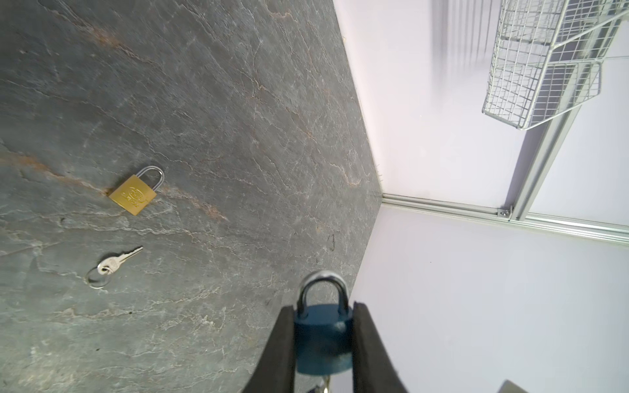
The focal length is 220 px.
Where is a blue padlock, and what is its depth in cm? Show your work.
Pixel: (322, 321)
Endpoints: (294, 322), (352, 322)
Span in the image = 352 - 294 = 58 px
Real span ≈ 2.1 cm
Depth = focal length × real span / span in the image = 220 × 2.1 / 58 = 8.0 cm
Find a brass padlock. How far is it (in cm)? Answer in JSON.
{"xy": [134, 194], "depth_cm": 18.8}
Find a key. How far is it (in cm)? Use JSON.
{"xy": [108, 266], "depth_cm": 18.6}
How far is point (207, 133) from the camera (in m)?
0.244
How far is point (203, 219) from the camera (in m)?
0.252
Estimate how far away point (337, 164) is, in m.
0.498
